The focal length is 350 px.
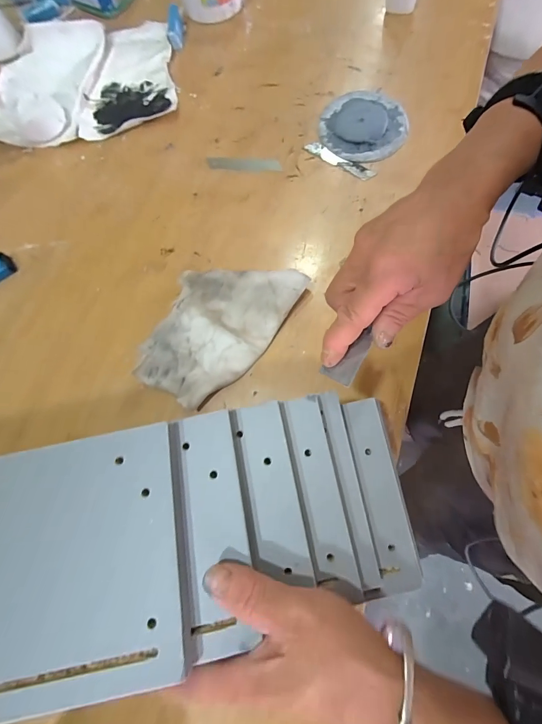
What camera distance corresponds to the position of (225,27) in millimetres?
492

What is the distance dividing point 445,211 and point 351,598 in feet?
0.803

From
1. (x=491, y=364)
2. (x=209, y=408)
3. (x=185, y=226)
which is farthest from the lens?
(x=185, y=226)

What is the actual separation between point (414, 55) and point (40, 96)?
52.3cm

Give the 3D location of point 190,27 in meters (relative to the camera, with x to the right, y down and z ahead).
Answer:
(-0.124, -0.525, 0.504)

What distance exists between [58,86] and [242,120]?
0.306 meters

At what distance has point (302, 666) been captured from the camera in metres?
0.193

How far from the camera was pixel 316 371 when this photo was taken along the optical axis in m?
0.372

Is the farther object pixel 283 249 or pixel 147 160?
pixel 147 160

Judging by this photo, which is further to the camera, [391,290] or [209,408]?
[209,408]

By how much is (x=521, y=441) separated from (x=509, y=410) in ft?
0.068

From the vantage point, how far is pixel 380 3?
1.461 feet

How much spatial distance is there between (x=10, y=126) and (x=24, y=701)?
0.597 metres

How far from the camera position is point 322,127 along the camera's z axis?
42.6 cm

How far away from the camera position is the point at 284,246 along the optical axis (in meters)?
0.403

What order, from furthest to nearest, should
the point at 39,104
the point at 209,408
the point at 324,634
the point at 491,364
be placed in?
the point at 39,104 → the point at 209,408 → the point at 491,364 → the point at 324,634

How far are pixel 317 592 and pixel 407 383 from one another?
0.696 ft

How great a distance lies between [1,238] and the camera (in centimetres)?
46.5

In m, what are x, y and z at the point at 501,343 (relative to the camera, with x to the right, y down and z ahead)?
(0.152, -0.014, 0.214)

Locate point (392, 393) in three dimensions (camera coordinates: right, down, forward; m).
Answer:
(0.128, 0.029, 0.355)

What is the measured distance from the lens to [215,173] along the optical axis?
437 millimetres

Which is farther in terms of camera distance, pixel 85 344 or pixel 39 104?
pixel 39 104

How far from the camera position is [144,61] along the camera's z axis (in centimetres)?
49.5
